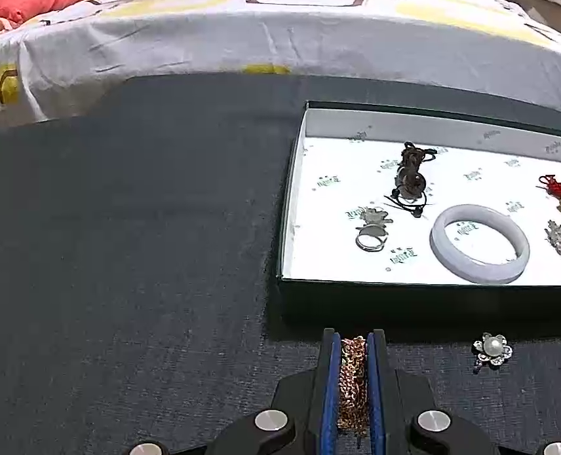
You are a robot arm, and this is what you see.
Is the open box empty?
No, it has items in it.
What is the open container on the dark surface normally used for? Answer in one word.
Storage
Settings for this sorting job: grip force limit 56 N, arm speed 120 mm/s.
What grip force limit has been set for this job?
The grip force limit is set to 56 N.
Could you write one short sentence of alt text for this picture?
A gripper holds a coppery chain in front of an open box containing jewelry and other small items.
What is the direct line distance between the green jewelry box at [484, 294] and pixel [64, 16]?
Around 99.4cm
